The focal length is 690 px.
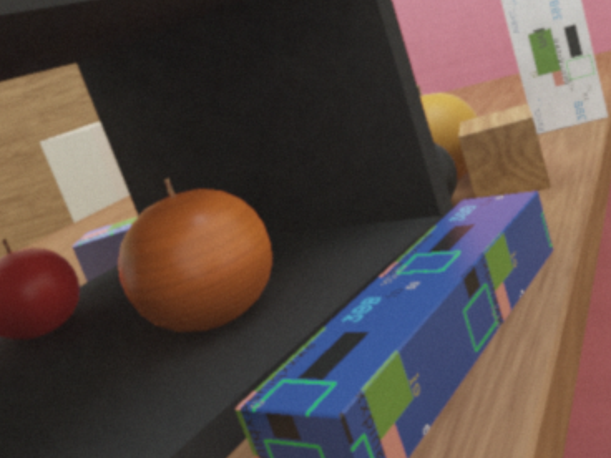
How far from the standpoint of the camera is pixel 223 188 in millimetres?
547

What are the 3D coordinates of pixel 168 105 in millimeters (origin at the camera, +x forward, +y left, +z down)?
(546, 105, -96)

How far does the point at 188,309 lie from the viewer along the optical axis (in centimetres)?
35.5

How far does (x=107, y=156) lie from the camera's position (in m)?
2.807

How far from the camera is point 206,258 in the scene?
1.145ft

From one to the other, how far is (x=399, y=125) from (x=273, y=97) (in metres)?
0.100

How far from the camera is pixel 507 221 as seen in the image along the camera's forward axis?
331 millimetres

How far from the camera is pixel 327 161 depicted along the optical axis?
1.556ft

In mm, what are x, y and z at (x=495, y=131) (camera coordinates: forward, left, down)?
(468, -132, -68)

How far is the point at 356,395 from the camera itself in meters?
0.228

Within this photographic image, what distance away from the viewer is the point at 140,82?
21.80 inches

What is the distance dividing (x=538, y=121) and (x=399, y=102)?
10.31 inches

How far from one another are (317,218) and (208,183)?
10.4cm

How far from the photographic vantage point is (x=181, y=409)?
308 mm

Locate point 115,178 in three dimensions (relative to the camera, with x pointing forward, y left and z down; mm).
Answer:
(2828, 741, -205)

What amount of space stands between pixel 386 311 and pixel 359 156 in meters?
0.192
